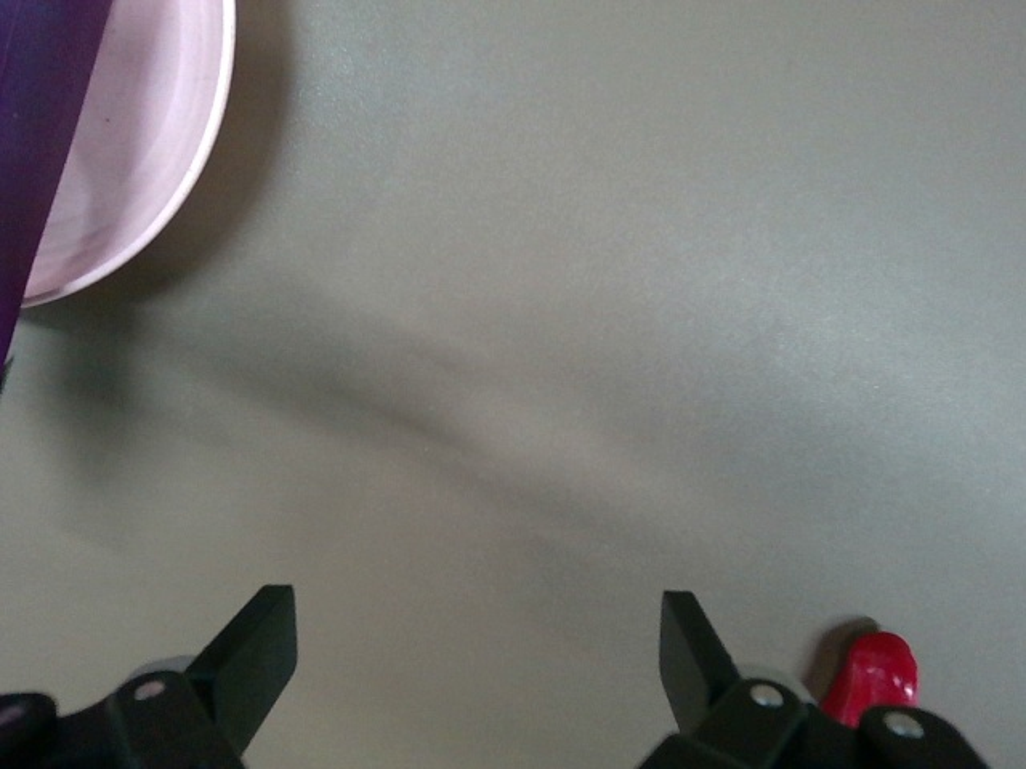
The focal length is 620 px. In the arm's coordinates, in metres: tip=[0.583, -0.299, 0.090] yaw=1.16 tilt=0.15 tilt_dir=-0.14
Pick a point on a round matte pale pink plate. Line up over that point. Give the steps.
Round matte pale pink plate: pixel (162, 76)
Spot straight below the gripper: (483, 490)
Error right in the image ≈ -0.099 m
Error up in the image ≈ 0.155 m
Image right, in the arm's axes = (cos(yaw), sin(yaw)) = (cos(1.16), sin(1.16)) = (0.399, 0.917)
Image up, in the arm's axes = (-sin(yaw), cos(yaw)) = (-0.917, 0.399)
Move = error right · image right + error up · image up = -0.099 · (0.399, 0.917) + 0.155 · (-0.917, 0.399) = (-0.182, -0.029) m
New position = tip + move = (0.583, -0.299) + (-0.182, -0.029) = (0.401, -0.328) m
Distance to move = √((-0.182)² + (-0.029)²) = 0.184 m
Lined up before the move (within 0.02 m)? 0.184 ≥ 0.02, so no
